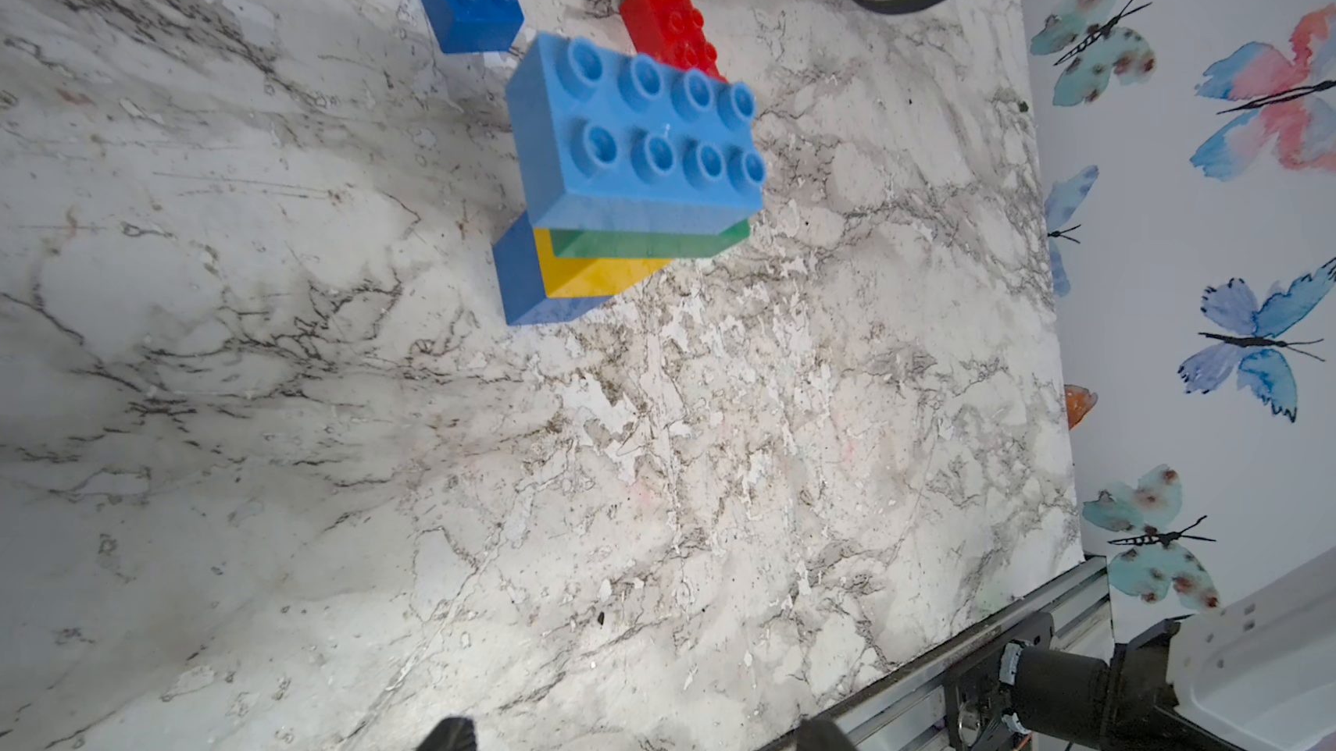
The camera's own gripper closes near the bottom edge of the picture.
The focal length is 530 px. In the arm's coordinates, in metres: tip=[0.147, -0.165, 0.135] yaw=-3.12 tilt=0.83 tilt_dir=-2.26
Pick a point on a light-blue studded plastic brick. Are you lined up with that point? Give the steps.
Light-blue studded plastic brick: at (637, 154)
Where the gripper would land, going straight down: (435, 622)
Offset right in the picture ≈ 0.006 m
Offset up in the picture ≈ 0.113 m
Picture right, in the arm's axes = (cos(yaw), sin(yaw)) = (cos(-3.12), sin(-3.12)) = (-1.000, -0.022)
Picture up, in the arm's axes = (-sin(yaw), cos(yaw)) = (0.022, -1.000)
Move = offset right × picture right + offset up × picture up = 0.006 × (-1.000, -0.022) + 0.113 × (0.022, -1.000) = (-0.004, -0.113) m
Goal = tip + move = (0.147, -0.165) + (-0.004, -0.113) = (0.143, -0.278) m
Distance to move = √((-0.004)² + (-0.113)²) = 0.113 m
Lined up (within 0.02 m)? 0.113 ≥ 0.02, so no
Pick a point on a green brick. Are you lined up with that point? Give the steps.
Green brick: at (580, 245)
Where the gripper would land, going straight down: (435, 622)
Offset right in the picture ≈ 0.009 m
Offset up in the picture ≈ 0.106 m
Picture right, in the arm's axes = (cos(yaw), sin(yaw)) = (cos(-3.12), sin(-3.12)) = (-1.000, -0.022)
Picture up, in the arm's axes = (-sin(yaw), cos(yaw)) = (0.022, -1.000)
Move = offset right × picture right + offset up × picture up = 0.009 × (-1.000, -0.022) + 0.106 × (0.022, -1.000) = (-0.007, -0.106) m
Goal = tip + move = (0.147, -0.165) + (-0.007, -0.106) = (0.140, -0.271) m
Distance to move = √((-0.007)² + (-0.106)²) = 0.106 m
Lined up (within 0.02 m)? 0.106 ≥ 0.02, so no
